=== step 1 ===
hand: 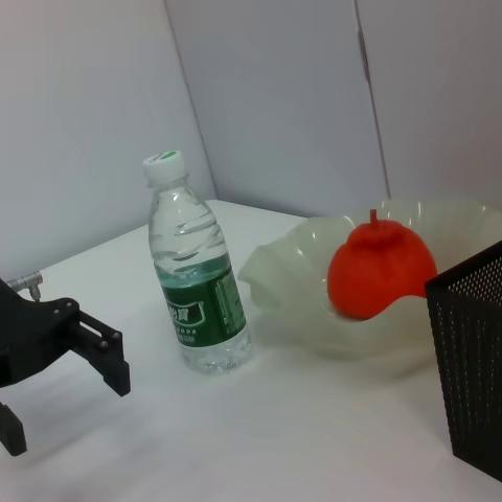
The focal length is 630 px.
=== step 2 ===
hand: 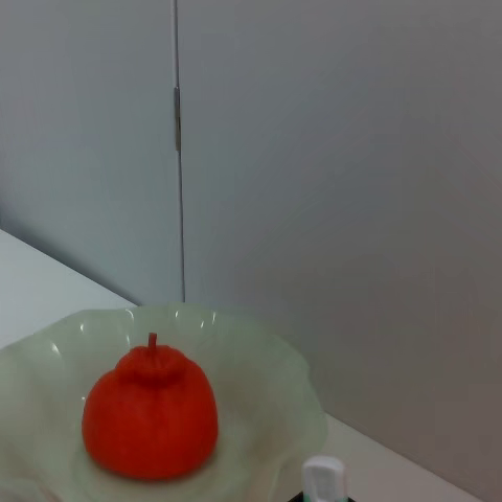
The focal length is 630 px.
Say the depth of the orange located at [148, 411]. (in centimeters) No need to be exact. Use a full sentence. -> Relative to the camera, the orange located at [148, 411] sits at a depth of 38 cm.
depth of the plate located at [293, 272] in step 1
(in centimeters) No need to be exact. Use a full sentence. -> The distance from the camera to the plate located at [293, 272] in step 1 is 59 cm.
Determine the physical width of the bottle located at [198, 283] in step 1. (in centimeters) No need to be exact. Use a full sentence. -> The breadth of the bottle located at [198, 283] in step 1 is about 6 cm.
